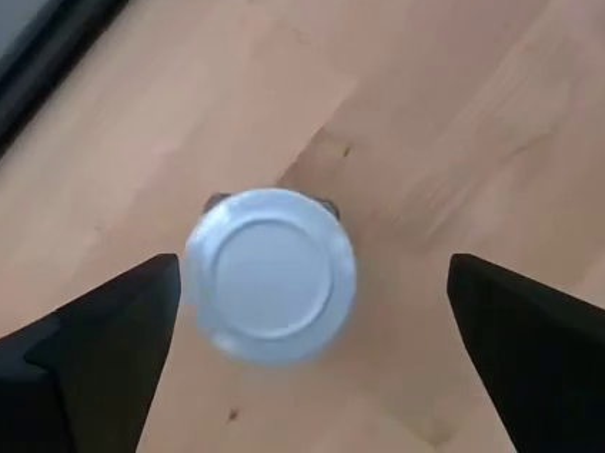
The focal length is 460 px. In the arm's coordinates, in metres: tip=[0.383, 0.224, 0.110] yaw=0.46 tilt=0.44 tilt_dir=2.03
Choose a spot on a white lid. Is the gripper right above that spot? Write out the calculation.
White lid: at (268, 275)
Going straight down, the gripper lands at: (310, 279)
Gap right in the image ≈ -0.011 m
Gap up in the image ≈ 0.001 m
Image right, in the arm's axes = (cos(yaw), sin(yaw)) = (cos(0.46), sin(0.46)) = (0.896, 0.444)
Image up, in the arm's axes = (-sin(yaw), cos(yaw)) = (-0.444, 0.896)
Move = gap right · image right + gap up · image up = -0.011 · (0.896, 0.444) + 0.001 · (-0.444, 0.896) = (-0.010, -0.004) m
New position = tip + move = (0.383, 0.224) + (-0.010, -0.004) = (0.373, 0.220) m
Length of the move = √((-0.010)² + (-0.004)²) = 0.011 m
Lined up (within 0.02 m)? 0.011 < 0.02, so yes
